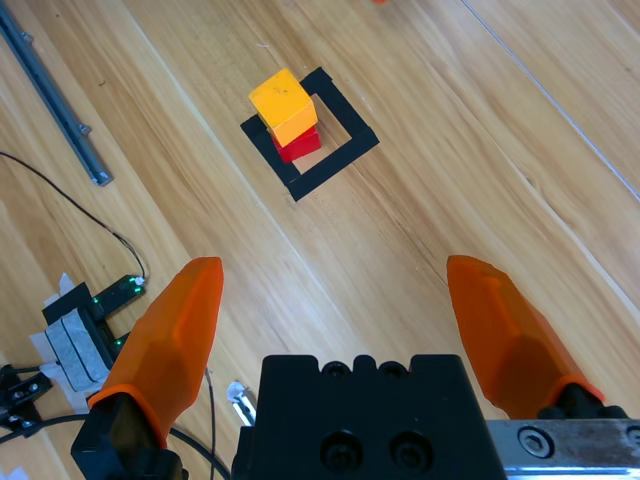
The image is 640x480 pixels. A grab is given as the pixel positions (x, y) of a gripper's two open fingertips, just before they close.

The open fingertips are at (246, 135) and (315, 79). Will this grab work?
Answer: Yes

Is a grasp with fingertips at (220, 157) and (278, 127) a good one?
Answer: No

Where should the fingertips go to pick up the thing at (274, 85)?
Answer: [[254, 131], [320, 98]]

